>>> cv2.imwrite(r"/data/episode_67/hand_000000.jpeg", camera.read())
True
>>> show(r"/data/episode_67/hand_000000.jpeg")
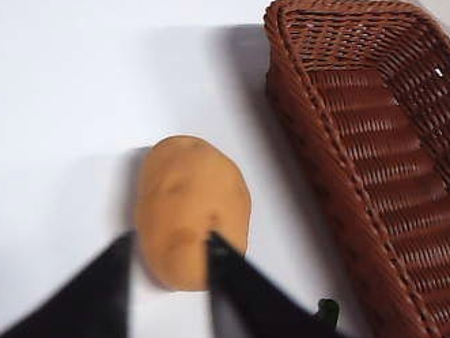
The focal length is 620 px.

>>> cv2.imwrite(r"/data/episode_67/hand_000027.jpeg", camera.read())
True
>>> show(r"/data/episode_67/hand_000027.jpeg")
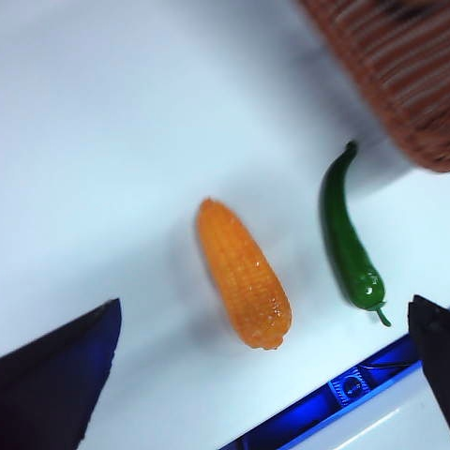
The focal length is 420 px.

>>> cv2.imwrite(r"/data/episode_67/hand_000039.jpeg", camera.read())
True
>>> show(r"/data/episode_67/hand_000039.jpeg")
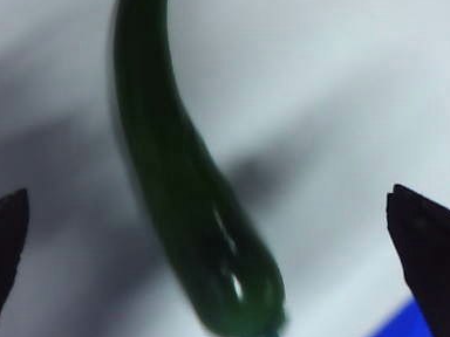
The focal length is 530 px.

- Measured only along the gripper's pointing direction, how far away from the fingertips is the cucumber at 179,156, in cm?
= 4.5
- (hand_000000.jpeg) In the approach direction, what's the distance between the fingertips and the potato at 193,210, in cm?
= 17.0
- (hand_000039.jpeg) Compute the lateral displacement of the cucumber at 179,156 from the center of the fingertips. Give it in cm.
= left: 1.0
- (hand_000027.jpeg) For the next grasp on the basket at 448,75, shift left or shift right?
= right
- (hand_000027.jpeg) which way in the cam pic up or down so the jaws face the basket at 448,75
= up
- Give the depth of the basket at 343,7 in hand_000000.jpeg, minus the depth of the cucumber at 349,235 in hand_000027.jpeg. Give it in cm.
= 7.8
